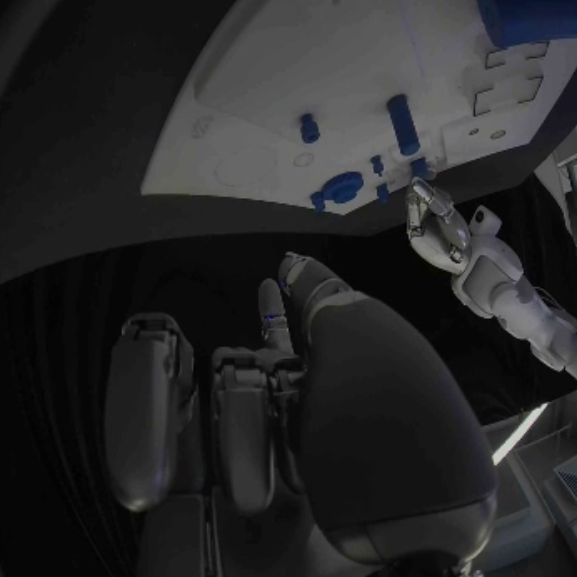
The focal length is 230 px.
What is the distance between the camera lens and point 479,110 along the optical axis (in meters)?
0.133

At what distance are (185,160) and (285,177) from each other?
122 millimetres

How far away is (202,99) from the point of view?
0.109m

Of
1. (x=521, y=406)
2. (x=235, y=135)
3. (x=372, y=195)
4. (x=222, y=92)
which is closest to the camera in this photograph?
(x=222, y=92)

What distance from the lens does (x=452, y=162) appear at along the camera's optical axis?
281 mm

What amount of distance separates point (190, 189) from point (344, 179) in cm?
19.1

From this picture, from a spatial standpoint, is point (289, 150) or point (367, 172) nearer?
point (289, 150)

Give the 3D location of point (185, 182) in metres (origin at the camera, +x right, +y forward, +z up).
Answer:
(-0.101, 0.204, 0.084)

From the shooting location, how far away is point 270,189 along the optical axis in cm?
27.8

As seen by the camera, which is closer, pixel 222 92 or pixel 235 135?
pixel 222 92

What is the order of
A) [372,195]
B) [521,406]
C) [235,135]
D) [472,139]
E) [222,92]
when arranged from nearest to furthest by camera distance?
[222,92], [235,135], [472,139], [372,195], [521,406]

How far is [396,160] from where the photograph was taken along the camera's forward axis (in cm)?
26.0

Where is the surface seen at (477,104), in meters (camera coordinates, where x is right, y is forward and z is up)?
(0.152, 0.126, 0.136)

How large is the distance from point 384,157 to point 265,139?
16.5 centimetres

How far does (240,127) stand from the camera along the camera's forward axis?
162 mm

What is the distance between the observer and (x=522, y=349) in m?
0.740

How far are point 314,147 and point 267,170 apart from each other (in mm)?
54

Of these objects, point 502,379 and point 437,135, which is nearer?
point 437,135

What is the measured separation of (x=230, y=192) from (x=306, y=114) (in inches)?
5.28

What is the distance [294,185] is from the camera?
0.287 metres

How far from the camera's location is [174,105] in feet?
0.402

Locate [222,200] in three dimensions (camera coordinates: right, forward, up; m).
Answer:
(-0.083, 0.271, 0.088)

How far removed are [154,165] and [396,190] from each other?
407 millimetres
